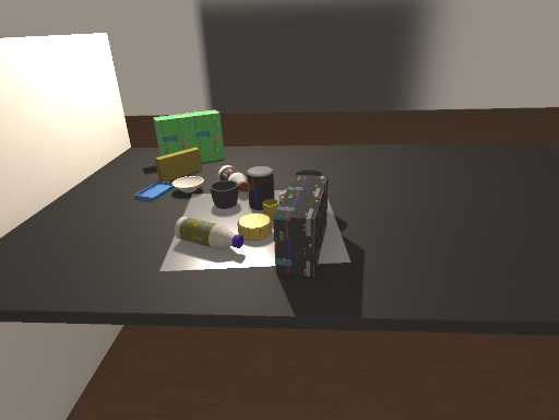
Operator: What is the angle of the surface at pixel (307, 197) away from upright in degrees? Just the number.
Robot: 90
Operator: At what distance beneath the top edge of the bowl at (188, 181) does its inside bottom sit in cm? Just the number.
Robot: 2
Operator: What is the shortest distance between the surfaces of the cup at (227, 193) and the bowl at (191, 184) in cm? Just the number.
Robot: 9
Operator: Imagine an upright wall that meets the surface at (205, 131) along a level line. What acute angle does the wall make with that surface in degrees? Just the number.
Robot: 0
